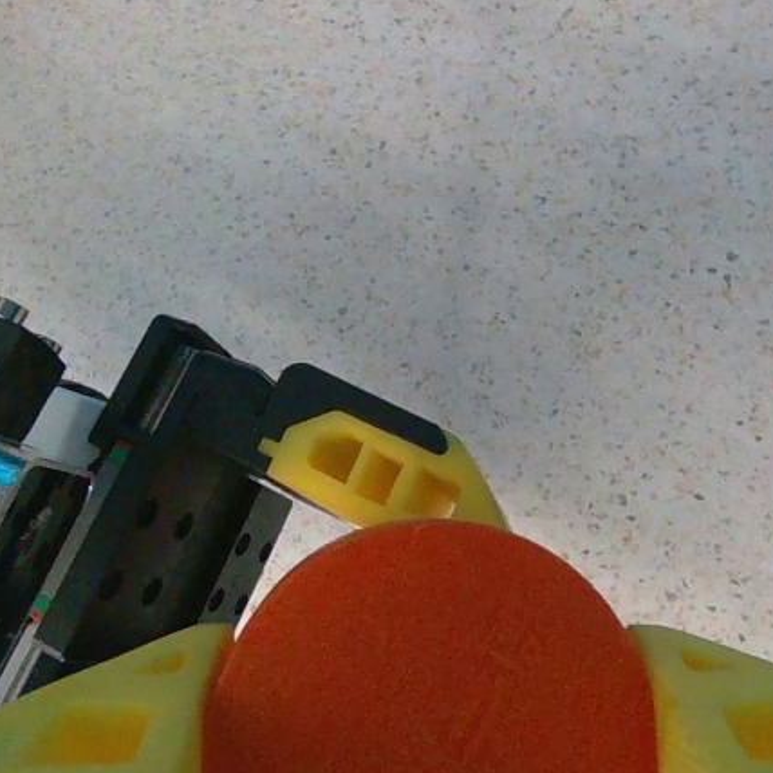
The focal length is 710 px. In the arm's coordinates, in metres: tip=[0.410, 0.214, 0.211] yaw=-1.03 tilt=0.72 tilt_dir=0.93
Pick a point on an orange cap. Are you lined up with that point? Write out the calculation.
Orange cap: at (436, 679)
Spot straight below the gripper: (435, 668)
Gap right in the image ≈ 0.005 m
Gap up in the image ≈ 0.001 m
Image right, in the arm's axes = (cos(yaw), sin(yaw)) = (cos(-1.03), sin(-1.03)) = (0.515, -0.857)
Image up, in the arm's axes = (-sin(yaw), cos(yaw)) = (0.857, 0.515)
Move = gap right × image right + gap up × image up = 0.005 × (0.515, -0.857) + 0.001 × (0.857, 0.515) = (0.003, -0.004) m
Target = tip + move = (0.410, 0.214) + (0.003, -0.004) = (0.413, 0.210) m
Length of the move = √(0.003² + (-0.004)²) = 0.005 m
Lined up (within 0.02 m)? 0.005 < 0.02, so yes
